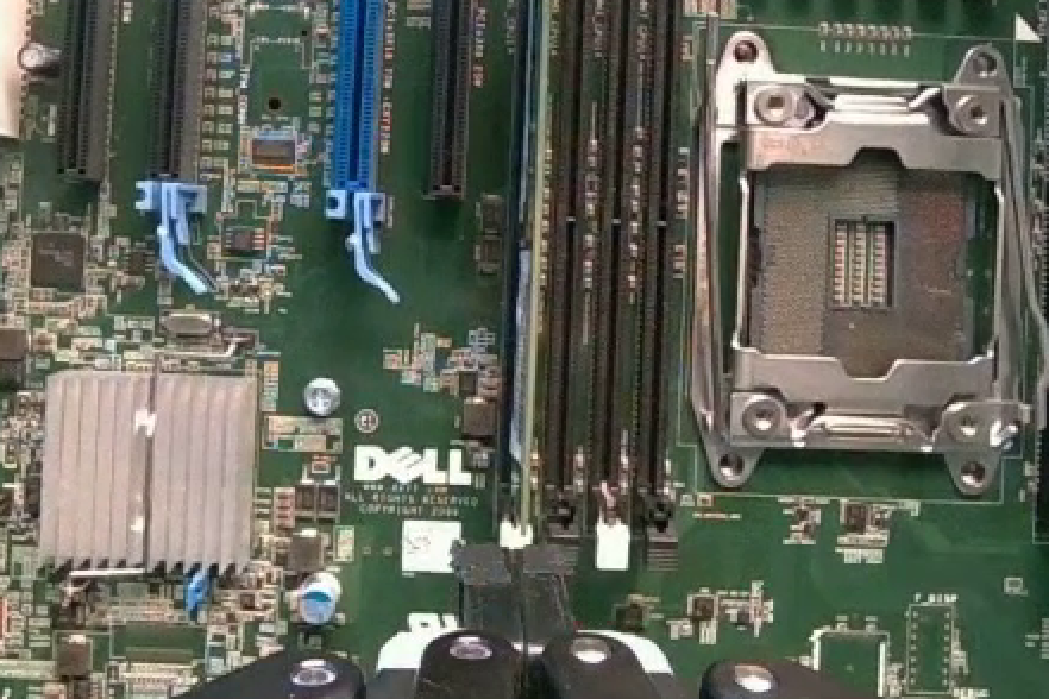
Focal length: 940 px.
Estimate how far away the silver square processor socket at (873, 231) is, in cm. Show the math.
True span ≈ 8.3 cm
Endpoints: (867, 450), (878, 84)
Span in the image = sqrt((878 - 867)^2 + (450 - 84)^2) = 366 px
Distance = focal length * true span / span in the image = 940 * 8.3 / 366 = 21.3 cm
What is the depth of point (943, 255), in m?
0.213
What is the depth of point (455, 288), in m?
0.214
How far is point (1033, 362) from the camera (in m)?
0.212
